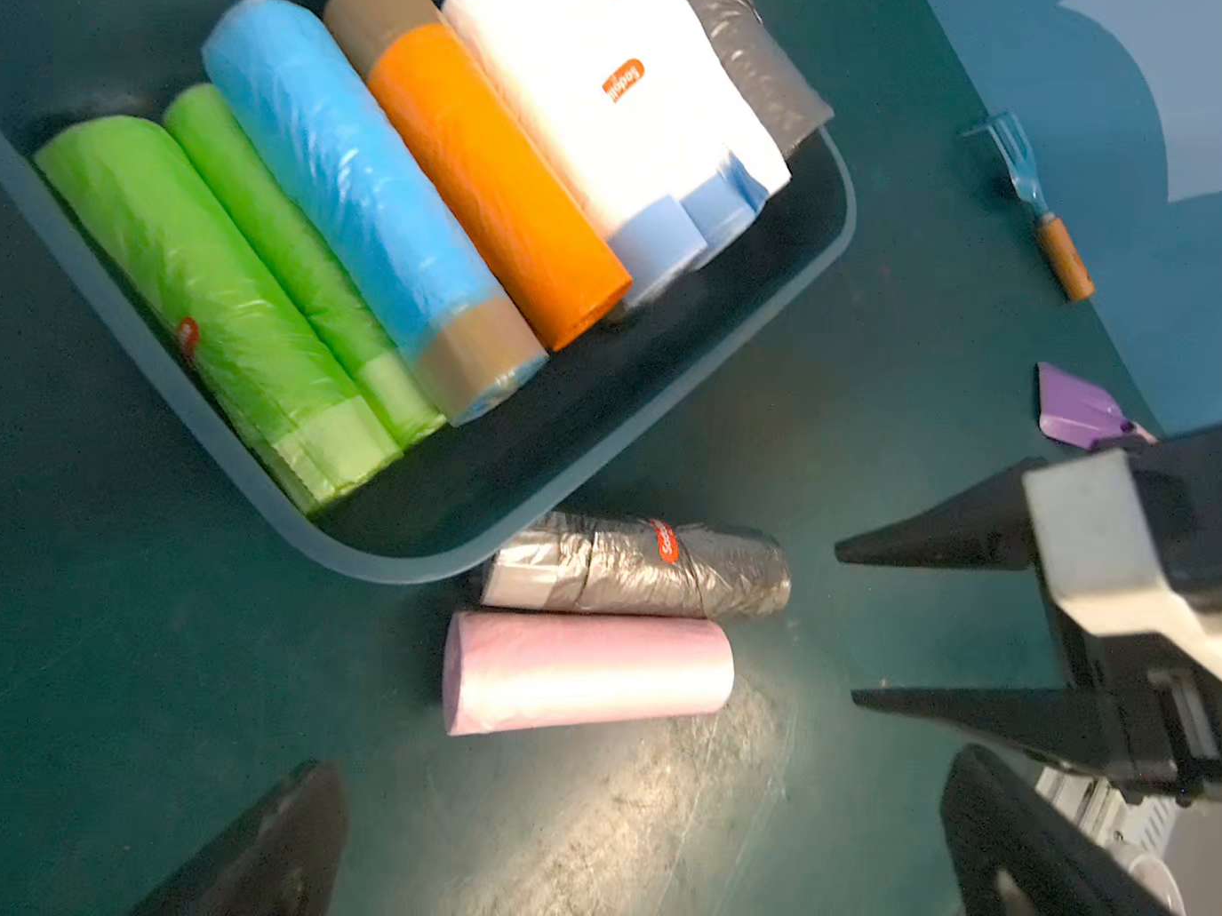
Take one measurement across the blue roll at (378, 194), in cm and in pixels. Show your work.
Physical size ≈ 4.0 cm
Opposite edges: (322, 233), (418, 168)
Size in the image = √((418 - 322)² + (233 - 168)²) = 116 px
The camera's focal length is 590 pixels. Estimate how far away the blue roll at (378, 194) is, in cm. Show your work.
Distance = focal length × physical size / size in the image = 590 × 4.0 / 116 = 20.3 cm
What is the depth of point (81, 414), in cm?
22.0
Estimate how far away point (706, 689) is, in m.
0.273
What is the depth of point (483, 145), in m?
0.229
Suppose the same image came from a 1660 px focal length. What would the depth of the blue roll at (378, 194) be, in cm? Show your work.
Distance = focal length × physical size / size in the image = 1660 × 4.0 / 116 = 57.2 cm
